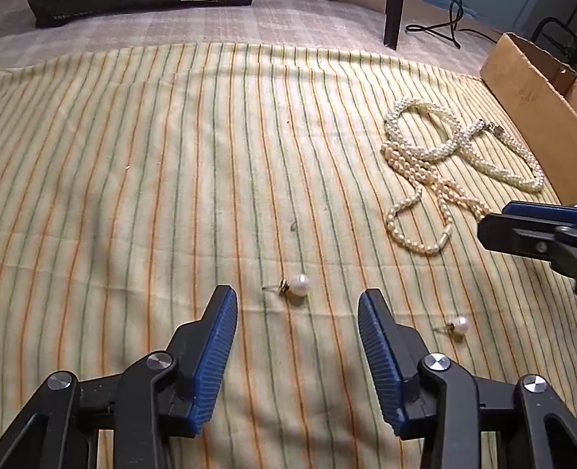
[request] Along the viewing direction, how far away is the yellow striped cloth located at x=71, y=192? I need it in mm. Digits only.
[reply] 139
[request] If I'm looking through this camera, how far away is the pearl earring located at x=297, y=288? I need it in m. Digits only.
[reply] 0.141
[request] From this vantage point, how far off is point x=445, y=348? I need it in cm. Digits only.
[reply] 13.9
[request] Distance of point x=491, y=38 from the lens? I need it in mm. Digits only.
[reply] 448
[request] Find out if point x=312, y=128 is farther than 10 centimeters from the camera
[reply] Yes.
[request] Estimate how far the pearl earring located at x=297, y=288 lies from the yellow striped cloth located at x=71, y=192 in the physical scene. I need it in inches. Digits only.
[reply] 4.5
